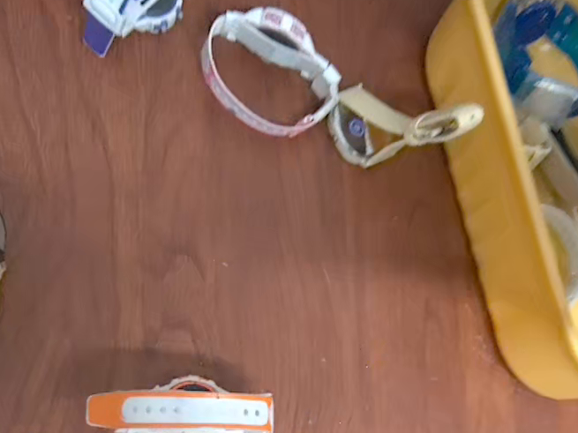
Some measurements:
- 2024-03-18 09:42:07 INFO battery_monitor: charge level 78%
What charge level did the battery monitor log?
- 78%
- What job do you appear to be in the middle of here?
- Probably sorting or tidying watches
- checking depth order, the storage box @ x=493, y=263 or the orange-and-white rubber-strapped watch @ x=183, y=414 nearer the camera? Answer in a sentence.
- Measured from the camera, the closer of the storage box @ x=493, y=263 and the orange-and-white rubber-strapped watch @ x=183, y=414 is the orange-and-white rubber-strapped watch.
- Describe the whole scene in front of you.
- Several watches with colourful straps are spread out on a brown wood-grain surface. On the right is a yellow container with blue, clear and pale items inside it. Something is also partly visible at the left edge.
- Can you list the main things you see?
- Several watches, a yellow container with items inside, a wooden surface
